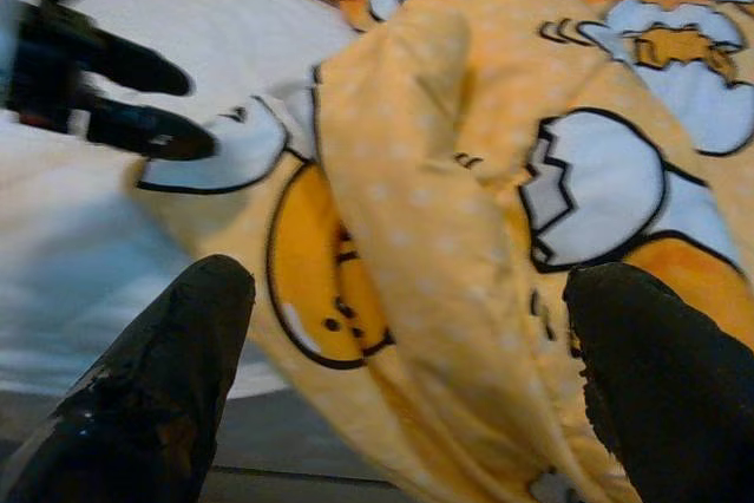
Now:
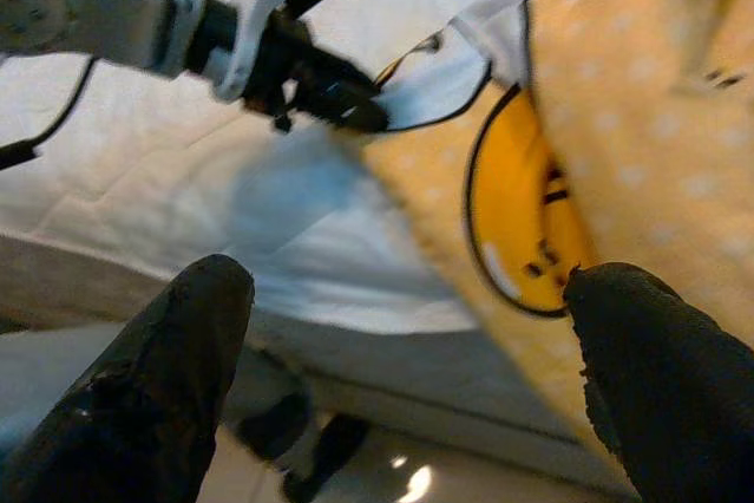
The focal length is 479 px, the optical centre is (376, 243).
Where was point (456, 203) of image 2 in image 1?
[257, 267]
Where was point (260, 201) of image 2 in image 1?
[46, 273]
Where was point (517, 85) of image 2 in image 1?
[312, 158]
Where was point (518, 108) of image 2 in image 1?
[312, 178]
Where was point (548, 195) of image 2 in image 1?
[340, 256]
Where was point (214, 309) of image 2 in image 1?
on the gripper
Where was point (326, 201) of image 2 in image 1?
[125, 270]
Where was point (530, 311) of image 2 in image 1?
[331, 364]
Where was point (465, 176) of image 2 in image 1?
[265, 241]
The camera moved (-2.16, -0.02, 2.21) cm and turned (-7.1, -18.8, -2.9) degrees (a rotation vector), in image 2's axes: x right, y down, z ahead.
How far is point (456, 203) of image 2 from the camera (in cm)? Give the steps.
Match in image 1: (257, 267)
Lens distortion: small
Without the rotation = (257, 267) rotated by (7.1, 18.8, 2.9) degrees = (417, 205)
Parallax in x = 417 - 456 = -39 px
Pixels from centre = 417 - 376 = 41 px
Depth = (focal length × move right - pixels from centre × move ahead) / parallax = (479 × (-2.16) - 41 × 2.21) / (-39) = (-1034.64 - 90.61) / (-39) = -1125.25 / (-39) = 28.9 cm
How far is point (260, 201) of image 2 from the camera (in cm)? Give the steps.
Match in image 1: (46, 273)
Lens distortion: small
Without the rotation = (46, 273) rotated by (7.1, 18.8, 2.9) degrees = (241, 202)
Parallax in x = 241 - 260 = -19 px
Pixels from centre = 241 - 376 = -135 px
Depth = (focal length × move right - pixels from centre × move ahead) / parallax = (479 × (-2.16) - (-135) × 2.21) / (-19) = (-1034.64 - (-298.35)) / (-19) = -736.29 / (-19) = 38.8 cm
